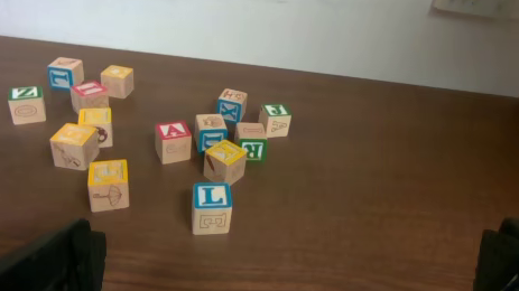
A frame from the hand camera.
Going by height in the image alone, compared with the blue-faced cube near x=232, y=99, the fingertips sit lower.
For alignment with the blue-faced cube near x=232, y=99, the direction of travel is left.
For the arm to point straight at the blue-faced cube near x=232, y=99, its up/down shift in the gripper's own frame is 11 centimeters down.
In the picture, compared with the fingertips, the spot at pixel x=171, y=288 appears lower.
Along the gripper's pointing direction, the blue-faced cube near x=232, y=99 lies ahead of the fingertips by 34 centimeters.
